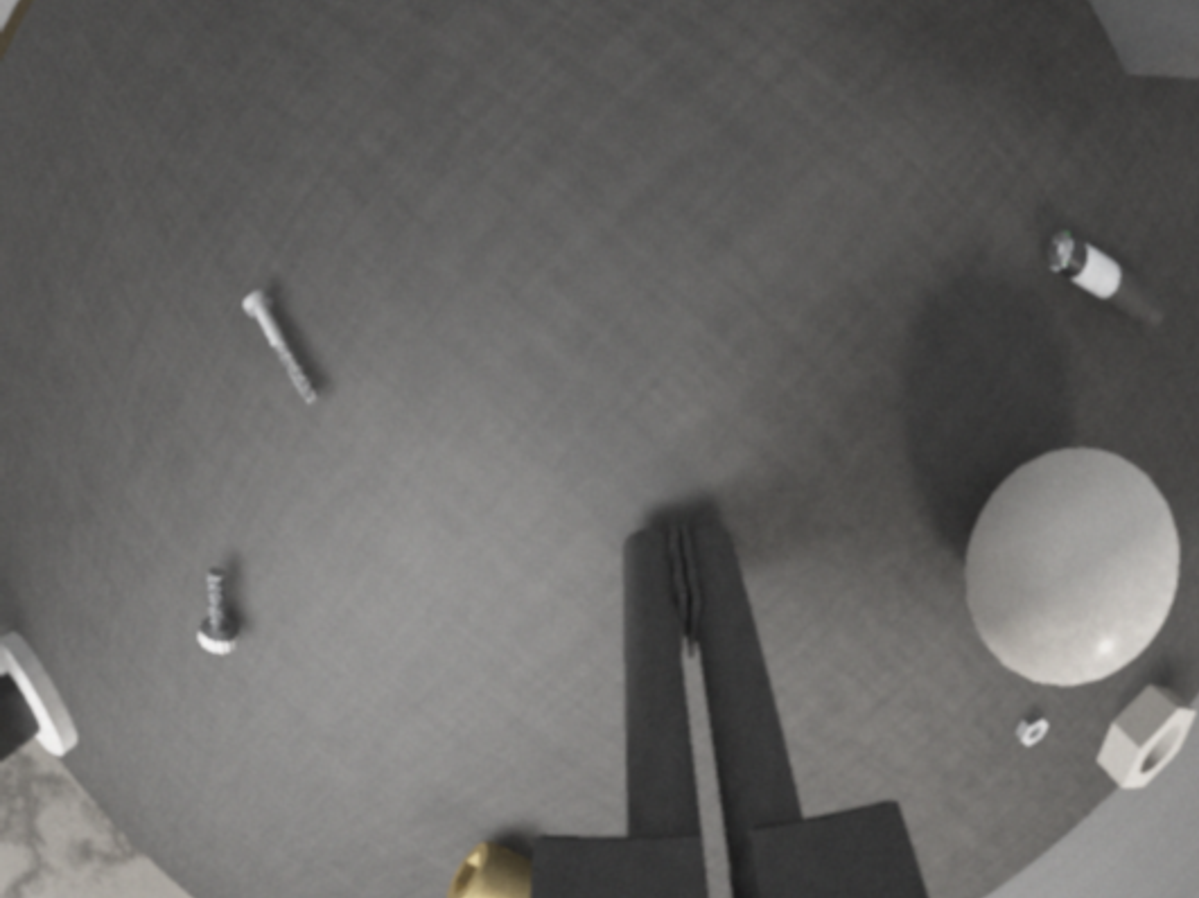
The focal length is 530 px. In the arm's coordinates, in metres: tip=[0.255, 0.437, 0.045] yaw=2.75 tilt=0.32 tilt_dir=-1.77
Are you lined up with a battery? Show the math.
Battery: at (1105, 278)
Going straight down, the gripper lands at: (676, 548)
Gap right in the image: about 0.111 m
Gap up in the image: about 0.065 m
Image right, in the arm's axes = (cos(yaw), sin(yaw)) = (cos(2.75), sin(2.75)) = (-0.924, 0.382)
Image up, in the arm's axes = (-sin(yaw), cos(yaw)) = (-0.382, -0.924)
Move = gap right * image right + gap up * image up = 0.111 * (-0.924, 0.382) + 0.065 * (-0.382, -0.924) = (-0.127, -0.018) m
Goal = tip + move = (0.255, 0.437) + (-0.127, -0.018) = (0.128, 0.419) m
Distance to move = sqrt((-0.127)^2 + (-0.018)^2) = 0.128 m
Lined up (within 0.02 m)? 0.128 >= 0.02, so no
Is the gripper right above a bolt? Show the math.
Bolt: at (263, 307)
Going straight down, the gripper lands at: (676, 548)
Gap right in the image: about -0.101 m
Gap up in the image: about 0.061 m
Image right, in the arm's axes = (cos(yaw), sin(yaw)) = (cos(2.75), sin(2.75)) = (-0.924, 0.382)
Image up, in the arm's axes = (-sin(yaw), cos(yaw)) = (-0.382, -0.924)
Move = gap right * image right + gap up * image up = -0.101 * (-0.924, 0.382) + 0.061 * (-0.382, -0.924) = (0.070, -0.095) m
Goal = tip + move = (0.255, 0.437) + (0.070, -0.095) = (0.325, 0.342) m
Distance to move = sqrt(0.070^2 + (-0.095)^2) = 0.118 m
Lined up (within 0.02 m)? 0.118 >= 0.02, so no
